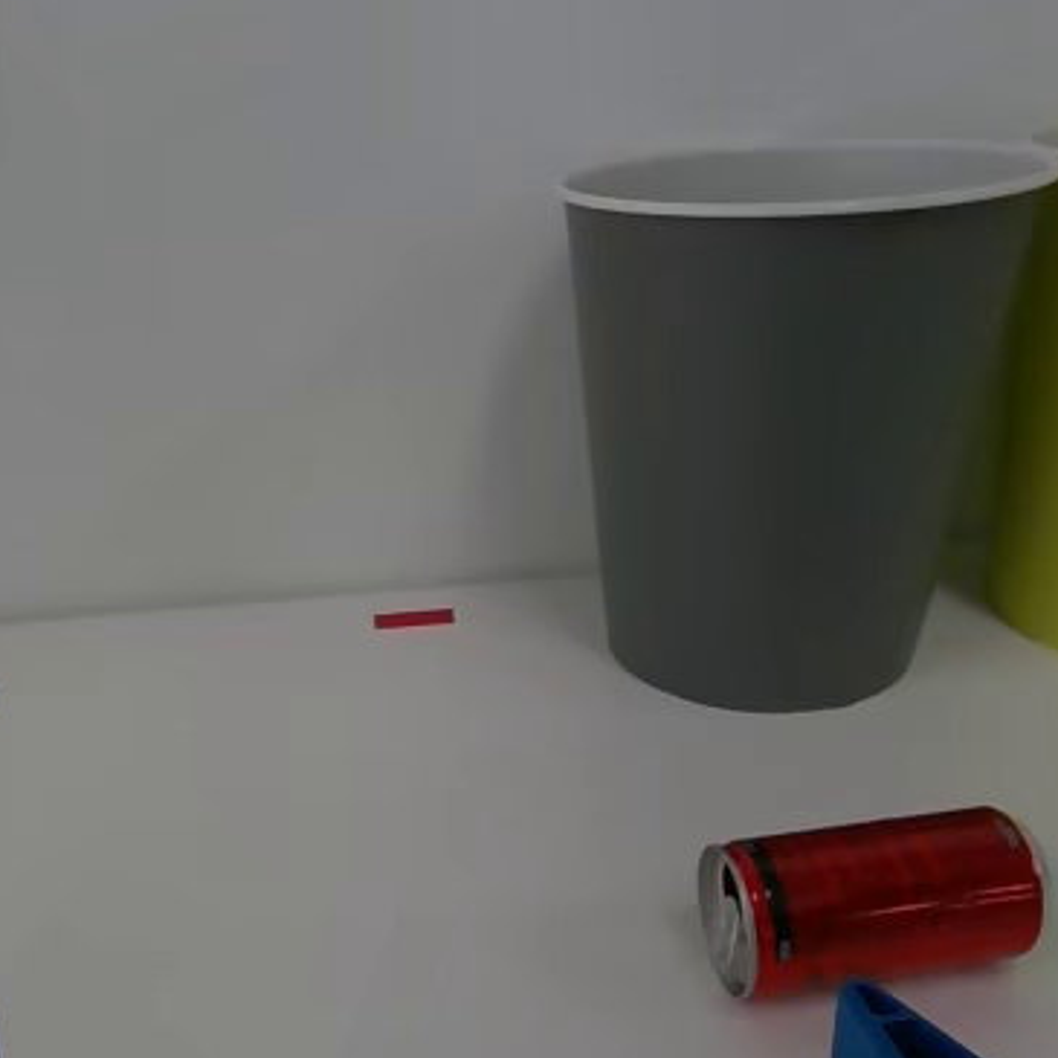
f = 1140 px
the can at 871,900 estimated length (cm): 10.8
